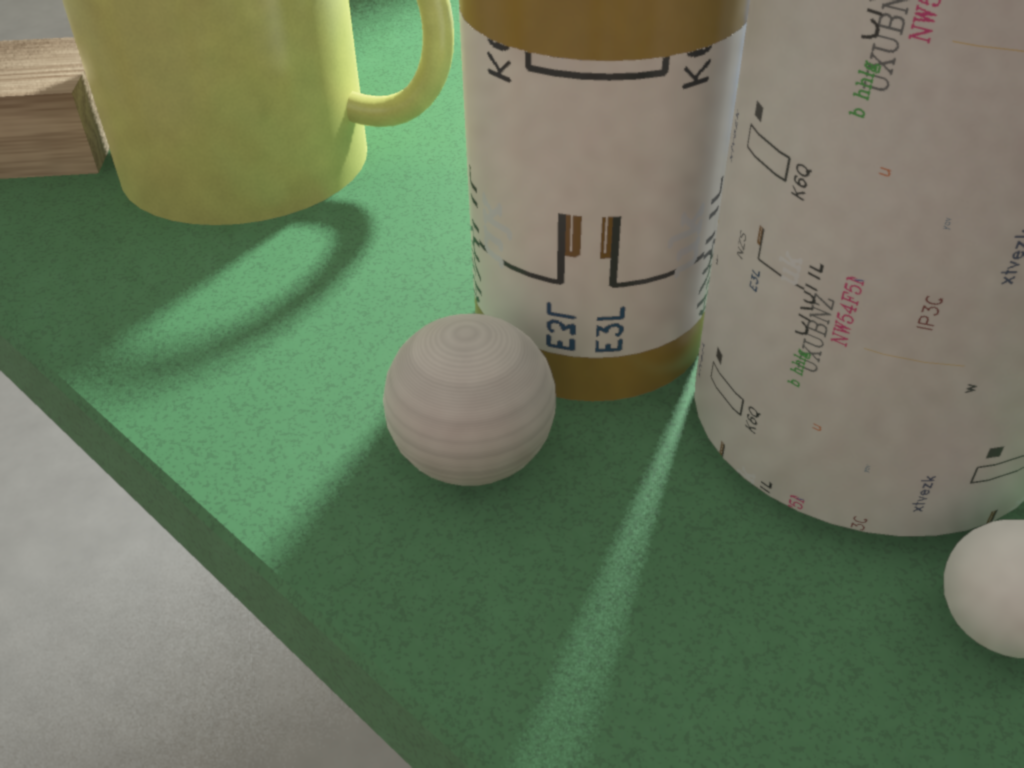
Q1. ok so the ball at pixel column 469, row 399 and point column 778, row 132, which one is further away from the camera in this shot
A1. ball at pixel column 469, row 399

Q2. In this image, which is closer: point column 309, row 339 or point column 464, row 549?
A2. point column 464, row 549

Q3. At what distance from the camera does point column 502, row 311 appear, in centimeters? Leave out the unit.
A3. 25.0

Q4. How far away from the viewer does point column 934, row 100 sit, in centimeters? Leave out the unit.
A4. 15.2

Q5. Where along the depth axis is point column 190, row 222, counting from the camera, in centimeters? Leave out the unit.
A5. 32.3

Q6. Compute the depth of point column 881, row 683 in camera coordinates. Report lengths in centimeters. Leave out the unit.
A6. 19.4

